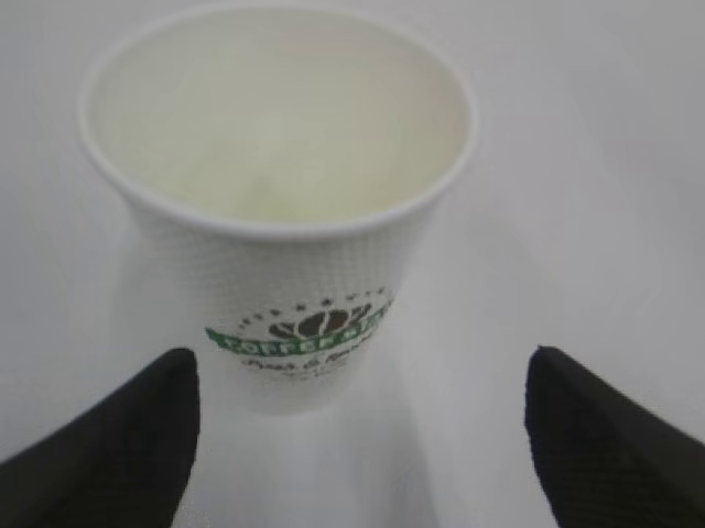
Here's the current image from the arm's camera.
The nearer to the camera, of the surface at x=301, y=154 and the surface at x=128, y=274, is the surface at x=301, y=154.
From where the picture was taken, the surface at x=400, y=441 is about 18.7 cm away.
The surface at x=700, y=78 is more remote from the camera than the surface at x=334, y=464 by 19.8 cm.
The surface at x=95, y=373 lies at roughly 19.4 cm from the camera.
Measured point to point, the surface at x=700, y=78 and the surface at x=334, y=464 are 36.8 cm apart.
